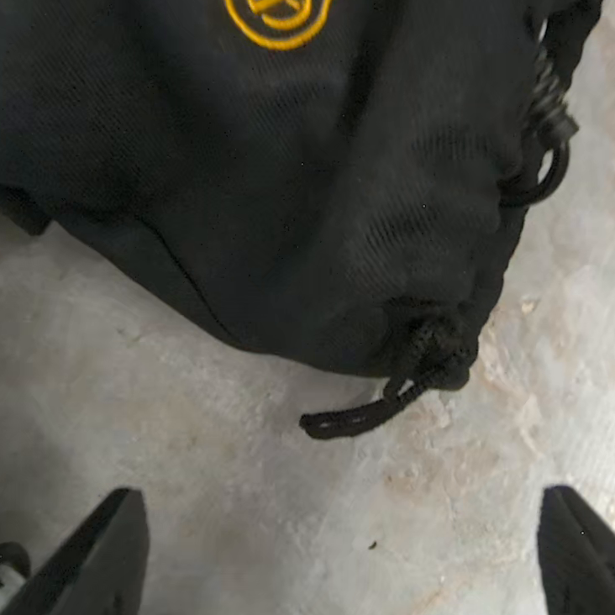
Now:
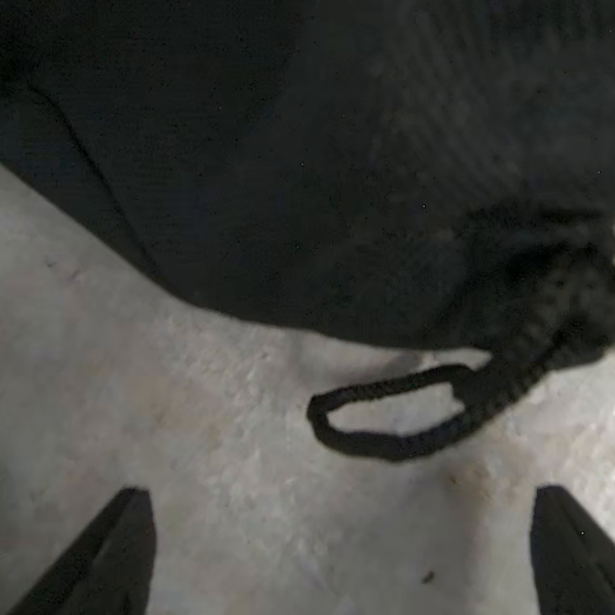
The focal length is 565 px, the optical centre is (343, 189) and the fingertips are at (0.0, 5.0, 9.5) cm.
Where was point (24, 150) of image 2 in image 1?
[131, 255]
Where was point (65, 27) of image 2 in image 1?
[167, 187]
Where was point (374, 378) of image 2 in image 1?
[340, 408]
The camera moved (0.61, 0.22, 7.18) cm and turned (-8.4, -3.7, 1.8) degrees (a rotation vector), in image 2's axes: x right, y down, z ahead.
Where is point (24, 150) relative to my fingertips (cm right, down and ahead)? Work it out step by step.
Match in image 1: (131, 255)
Lens distortion: small
Corrected for the turn = (131, 255) rotated by (8.4, 3.7, -1.8) degrees = (174, 177)
Disparity in x = 174 - 24 = 150 px
Pixels from centre = 174 - 343 = -169 px
Depth = (focal length × move right - pixels from centre × move ahead) / disparity = (565 × 0.61 - (-169) × 7.18) / 150 = (344.65 - (-1213.42)) / 150 = 1558.07 / 150 = 10.4 cm
Right of the camera = (x - centre x) × depth / focal length = (24 - 343) × 10.4 / 565 = -5.9 cm
Down from the camera = (y - centre y) × depth / focal length = (150 - 189) × 10.4 / 565 = -0.7 cm
Offset = (right, down, depth) - fingertips = (-5.9, -0.7, 10.4) - (0.0, 5.0, 9.5) = (-5.9, -5.7, 0.9) cm
Is that point where the fingertips would close? no
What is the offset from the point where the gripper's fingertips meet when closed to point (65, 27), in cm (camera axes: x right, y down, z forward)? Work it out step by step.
Match in image 1: (167, 187)
Lens distortion: small
Corrected for the turn = (167, 187) rotated by (8.4, 3.7, -1.8) degrees = (203, 109)
Disparity in x = 203 - 65 = 138 px
Pixels from centre = 203 - 343 = -140 px
Depth = (focal length × move right - pixels from centre × move ahead) / disparity = (565 × 0.61 - (-140) × 7.18) / 138 = (344.65 - (-1005.2)) / 138 = 1349.85 / 138 = 9.8 cm
Right of the camera = (x - centre x) × depth / focal length = (65 - 343) × 9.8 / 565 = -4.8 cm
Down from the camera = (y - centre y) × depth / focal length = (27 - 189) × 9.8 / 565 = -2.8 cm
Offset = (right, down, depth) - fingertips = (-4.8, -2.8, 9.8) - (0.0, 5.0, 9.5) = (-4.8, -7.8, 0.3) cm
Is that point where the fingertips would close? no
